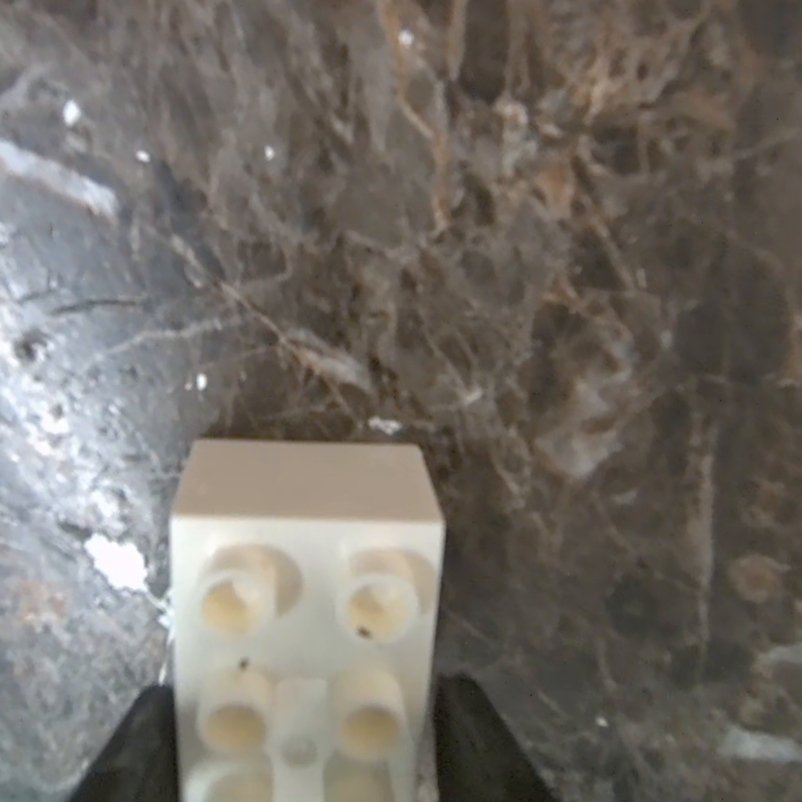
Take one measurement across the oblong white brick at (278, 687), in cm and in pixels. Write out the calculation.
True span ~ 3.2 cm
Opposite edges: (173, 687), (431, 687)
Apparent span = 431 - 173 = 258 px
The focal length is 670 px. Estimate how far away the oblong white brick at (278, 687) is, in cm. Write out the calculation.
Distance from the camera = focal length * true span / apparent span = 670 * 3.2 / 258 = 8.3 cm
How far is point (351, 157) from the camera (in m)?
0.083
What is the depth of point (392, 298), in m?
0.088
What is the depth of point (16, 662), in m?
0.105
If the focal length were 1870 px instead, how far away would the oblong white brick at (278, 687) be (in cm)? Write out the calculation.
Distance from the camera = focal length * true span / apparent span = 1870 * 3.2 / 258 = 23.2 cm
